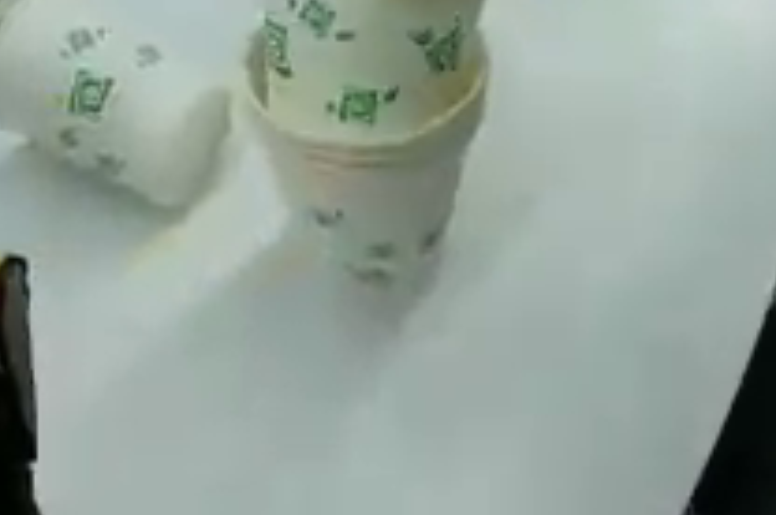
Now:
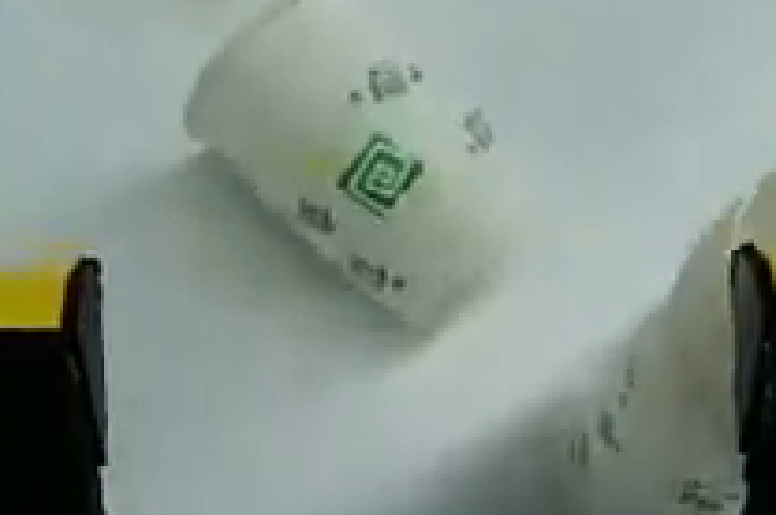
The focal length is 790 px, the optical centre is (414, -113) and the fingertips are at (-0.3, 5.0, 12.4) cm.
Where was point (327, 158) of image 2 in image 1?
[59, 99]
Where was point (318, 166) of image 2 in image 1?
[56, 106]
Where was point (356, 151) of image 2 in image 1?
[72, 86]
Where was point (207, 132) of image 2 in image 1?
[11, 124]
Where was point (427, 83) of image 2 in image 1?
[111, 34]
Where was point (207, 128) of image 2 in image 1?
[7, 121]
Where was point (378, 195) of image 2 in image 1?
[91, 107]
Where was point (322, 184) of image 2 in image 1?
[63, 113]
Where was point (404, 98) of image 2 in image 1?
[95, 46]
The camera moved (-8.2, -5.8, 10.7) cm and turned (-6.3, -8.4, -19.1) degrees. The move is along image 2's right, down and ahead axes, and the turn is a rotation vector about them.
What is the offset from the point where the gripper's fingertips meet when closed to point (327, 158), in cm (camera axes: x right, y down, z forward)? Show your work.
In image 1: (59, 99)
Lens distortion: large, but it mostly cancels out here
Without the rotation = (59, 99) rotated by (6.3, 8.4, 19.1) degrees = (161, -99)
Shift in y = -99 - 158 = -257 px
Pixels from centre = -99 - (-113) = 14 px
Depth = (focal length * move down - pixels from centre * move ahead) / shift = (790 * (-5.8) - 14 * 10.7) / (-257) = (-4582 - 149.8) / (-257) = -4731.8 / (-257) = 18.4 cm
Right of the camera ~ -2.1 cm
Down from the camera ~ 6.6 cm
Offset = (right, down, depth) - fingertips = (-2.1, 6.6, 18.4) - (-0.3, 5.0, 12.4) = (-1.8, 1.6, 6.0) cm
Between the fingers? no
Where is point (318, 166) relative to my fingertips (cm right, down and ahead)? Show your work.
In image 1: (56, 106)
Lens distortion: large, but it mostly cancels out here
Without the rotation = (56, 106) rotated by (6.3, 8.4, 19.1) degrees = (157, -94)
Shift in y = -94 - 166 = -260 px
Pixels from centre = -94 - (-113) = 19 px
Depth = (focal length * move down - pixels from centre * move ahead) / shift = (790 * (-5.8) - 19 * 10.7) / (-260) = (-4582 - 203.3) / (-260) = -4785.3 / (-260) = 18.4 cm
Right of the camera ~ -2.3 cm
Down from the camera ~ 6.8 cm
Offset = (right, down, depth) - fingertips = (-2.3, 6.8, 18.4) - (-0.3, 5.0, 12.4) = (-2.0, 1.8, 6.0) cm
Between the fingers? no
